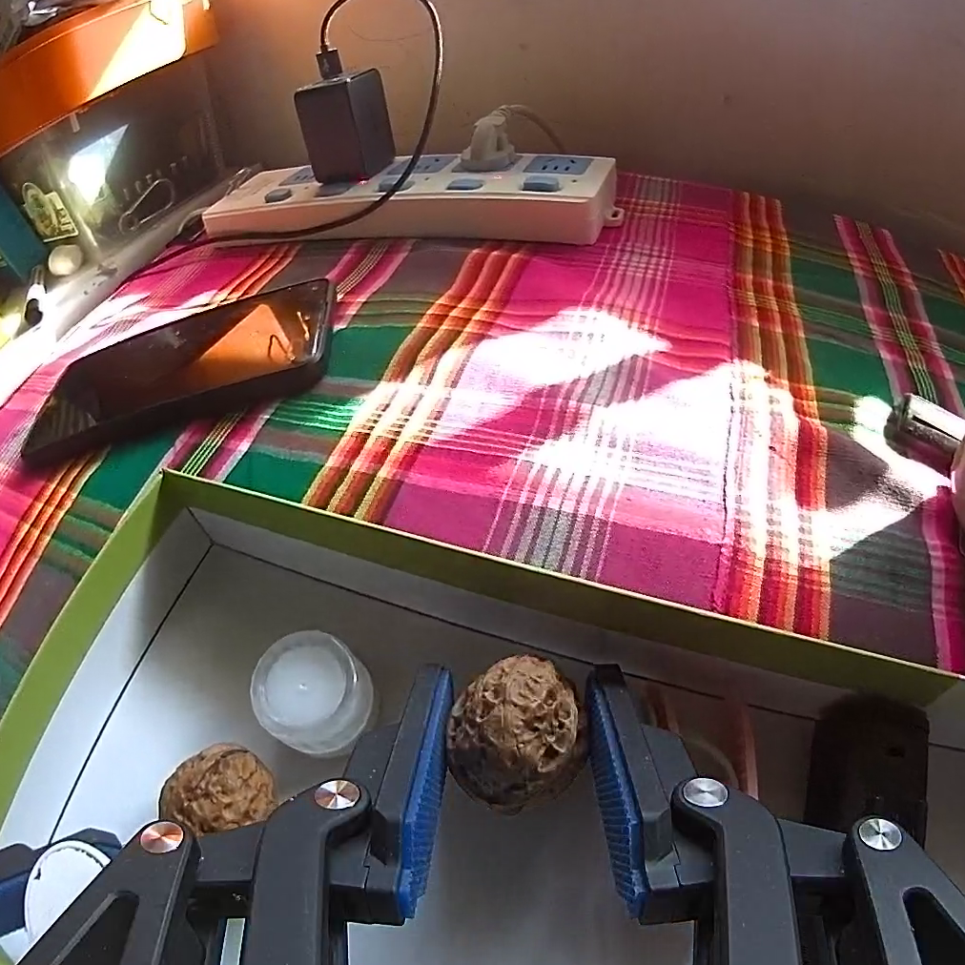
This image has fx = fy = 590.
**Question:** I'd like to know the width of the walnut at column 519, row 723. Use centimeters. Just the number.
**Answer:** 2.8

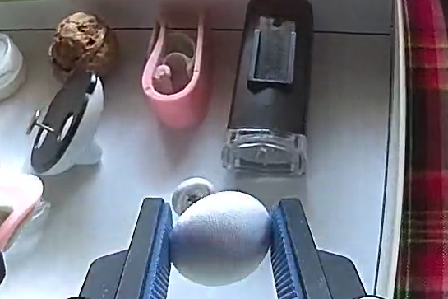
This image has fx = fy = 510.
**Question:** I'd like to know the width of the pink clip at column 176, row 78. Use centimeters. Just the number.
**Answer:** 2.4

